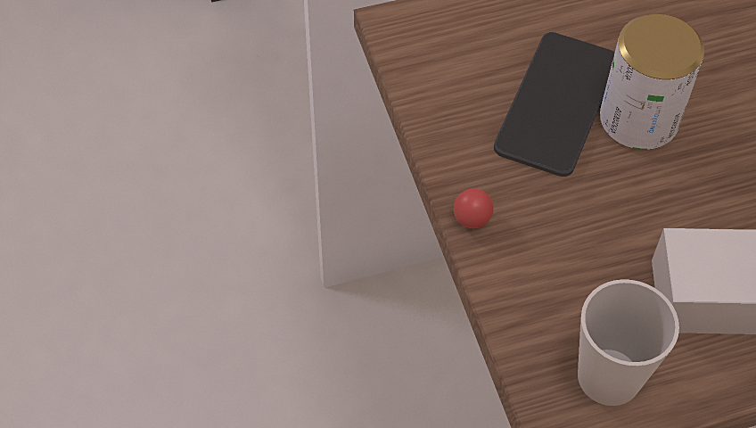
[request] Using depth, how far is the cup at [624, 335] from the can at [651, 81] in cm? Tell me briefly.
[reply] Just about 22.1 cm.
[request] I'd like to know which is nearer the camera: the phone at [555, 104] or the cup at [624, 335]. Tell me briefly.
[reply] Going with the cup.
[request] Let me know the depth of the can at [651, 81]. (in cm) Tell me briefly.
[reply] It's roughly 105.4 cm from the lens.
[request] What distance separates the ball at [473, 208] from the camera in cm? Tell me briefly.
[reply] 106.3 cm or so.
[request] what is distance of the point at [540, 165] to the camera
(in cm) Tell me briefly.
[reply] That's 111.9 cm.
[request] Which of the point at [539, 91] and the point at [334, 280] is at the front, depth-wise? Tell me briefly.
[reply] The nearer one is the point at [539, 91].
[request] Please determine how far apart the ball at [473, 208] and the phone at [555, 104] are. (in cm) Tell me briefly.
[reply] Estimated: 15.9 cm.
